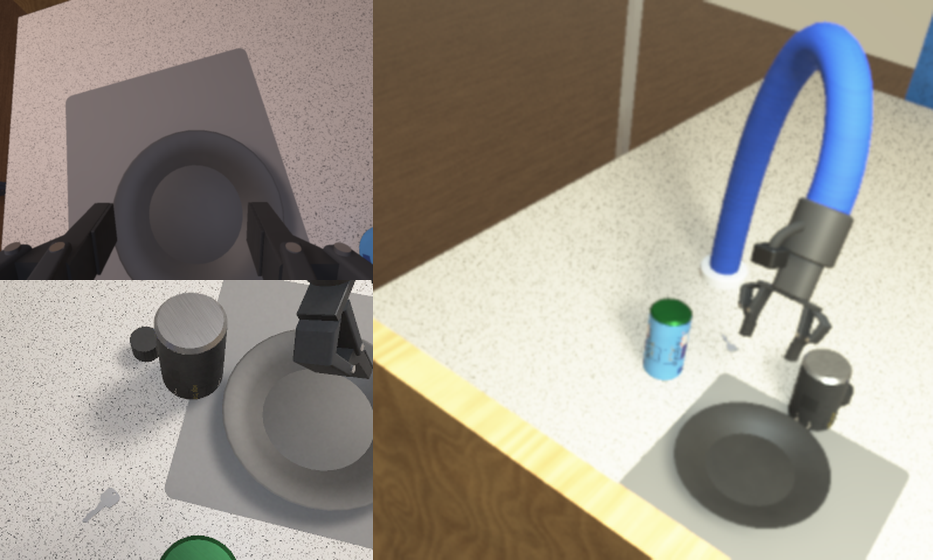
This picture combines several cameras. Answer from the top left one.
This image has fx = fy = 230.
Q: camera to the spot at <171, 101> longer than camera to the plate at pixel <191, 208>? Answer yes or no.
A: yes
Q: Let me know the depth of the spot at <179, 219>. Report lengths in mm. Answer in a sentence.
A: The spot at <179, 219> sits 315 mm from the camera.
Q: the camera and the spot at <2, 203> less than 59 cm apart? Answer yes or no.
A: no
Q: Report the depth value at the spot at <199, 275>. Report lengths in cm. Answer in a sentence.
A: Relative to the camera, the spot at <199, 275> sits at a depth of 28.7 cm.
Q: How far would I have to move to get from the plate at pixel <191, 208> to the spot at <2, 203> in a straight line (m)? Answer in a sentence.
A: The straight-line distance between the plate at pixel <191, 208> and the spot at <2, 203> is 1.646 m.
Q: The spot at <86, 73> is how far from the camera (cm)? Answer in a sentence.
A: From the lens, the spot at <86, 73> is about 42.2 cm away.
